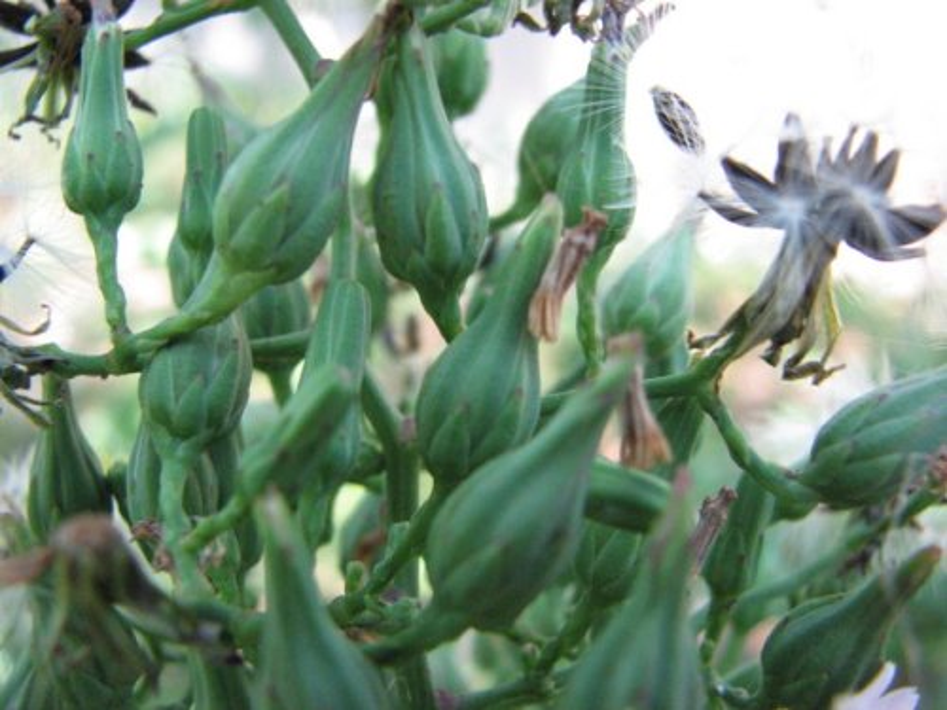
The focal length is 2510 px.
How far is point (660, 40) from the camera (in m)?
0.112
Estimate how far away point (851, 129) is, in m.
0.108
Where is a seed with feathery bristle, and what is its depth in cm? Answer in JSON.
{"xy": [678, 120], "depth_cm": 11.0}
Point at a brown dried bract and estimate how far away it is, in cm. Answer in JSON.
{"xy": [563, 273], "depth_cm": 10.0}
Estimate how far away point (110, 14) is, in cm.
11.1
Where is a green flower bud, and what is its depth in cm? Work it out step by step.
Pixel: (281, 194)
Endpoints: (160, 341), (383, 19)
Size in pixels = √((383 − 160)² + (341 − 19)²) = 392 px
True size ≈ 1.6 cm
Depth = focal length × true size ÷ size in pixels = 2510 × 1.6 ÷ 392 = 10.2 cm
